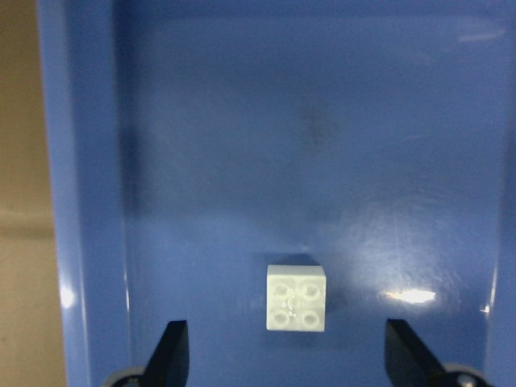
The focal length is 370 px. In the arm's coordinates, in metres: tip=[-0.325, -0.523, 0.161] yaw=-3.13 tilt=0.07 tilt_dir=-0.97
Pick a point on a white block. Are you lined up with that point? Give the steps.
White block: at (296, 288)
Spot straight below the gripper: (285, 285)
Error right in the image ≈ 0.006 m
Error up in the image ≈ -0.002 m
Image right, in the arm's axes = (cos(yaw), sin(yaw)) = (cos(-3.13), sin(-3.13)) = (-1.000, -0.012)
Image up, in the arm's axes = (-sin(yaw), cos(yaw)) = (0.012, -1.000)
Move = error right × image right + error up × image up = 0.006 × (-1.000, -0.012) + (-0.002) × (0.012, -1.000) = (-0.006, 0.002) m
Goal = tip + move = (-0.325, -0.523) + (-0.006, 0.002) = (-0.331, -0.521) m
Distance to move = √((-0.006)² + 0.002²) = 0.006 m
Lined up (within 0.02 m)? 0.006 < 0.02, so yes
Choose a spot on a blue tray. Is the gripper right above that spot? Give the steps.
Blue tray: at (231, 137)
Spot straight below the gripper: (285, 285)
Error right in the image ≈ -0.031 m
Error up in the image ≈ 0.089 m
Image right, in the arm's axes = (cos(yaw), sin(yaw)) = (cos(-3.13), sin(-3.13)) = (-1.000, -0.012)
Image up, in the arm's axes = (-sin(yaw), cos(yaw)) = (0.012, -1.000)
Move = error right × image right + error up × image up = -0.031 × (-1.000, -0.012) + 0.089 × (0.012, -1.000) = (0.032, -0.089) m
Goal = tip + move = (-0.325, -0.523) + (0.032, -0.089) = (-0.293, -0.612) m
Distance to move = √(0.032² + (-0.089)²) = 0.095 m
Lined up (within 0.02 m)? 0.095 ≥ 0.02, so no
